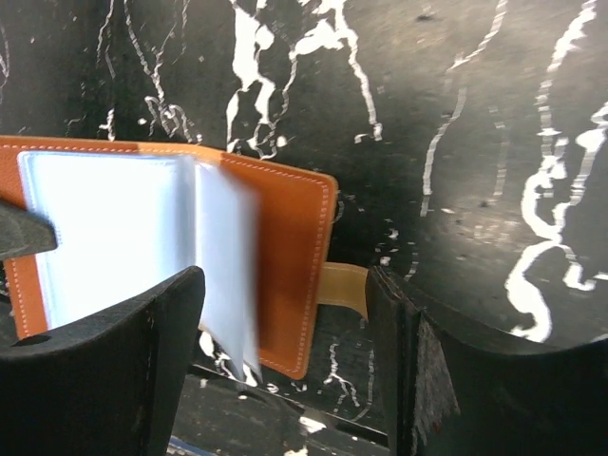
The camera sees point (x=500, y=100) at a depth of 14 cm.
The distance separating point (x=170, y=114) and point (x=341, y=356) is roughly 15 cm.
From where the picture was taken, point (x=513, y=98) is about 14 cm away.
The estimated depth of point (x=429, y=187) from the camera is 16 cm.
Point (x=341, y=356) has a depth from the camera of 20 cm.
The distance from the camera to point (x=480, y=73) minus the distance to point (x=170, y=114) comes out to -4 cm.
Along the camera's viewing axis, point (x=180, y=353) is 12 cm out.
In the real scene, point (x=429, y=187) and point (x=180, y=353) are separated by 12 cm, point to point.
